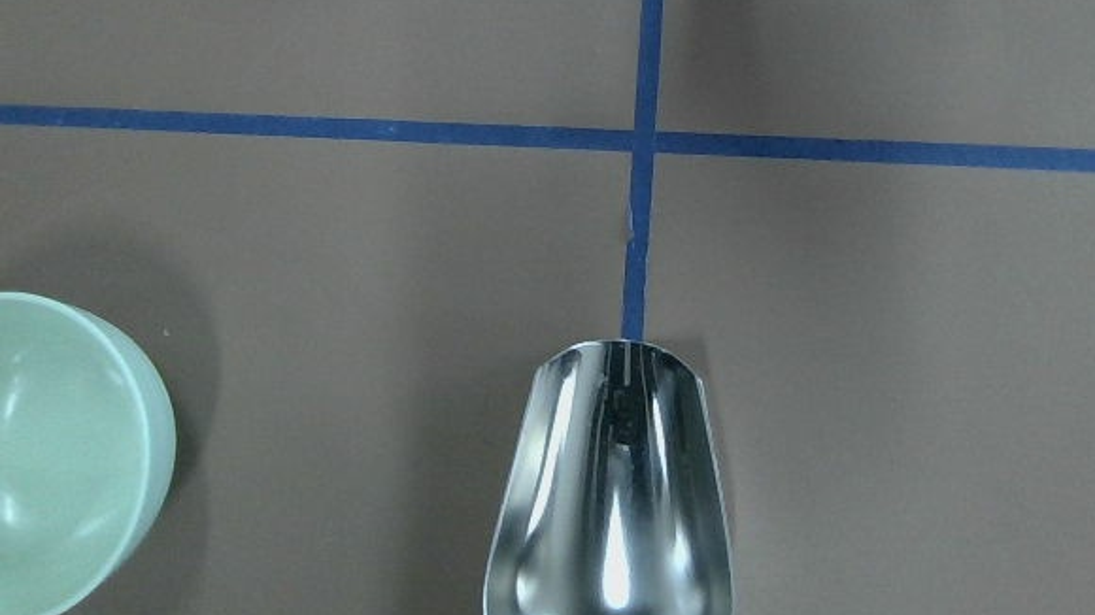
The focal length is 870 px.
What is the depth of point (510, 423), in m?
0.388
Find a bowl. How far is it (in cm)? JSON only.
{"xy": [85, 408], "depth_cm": 40.2}
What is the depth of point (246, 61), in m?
0.420
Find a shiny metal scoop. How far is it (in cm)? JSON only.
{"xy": [610, 549], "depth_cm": 34.9}
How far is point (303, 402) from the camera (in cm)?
39.9
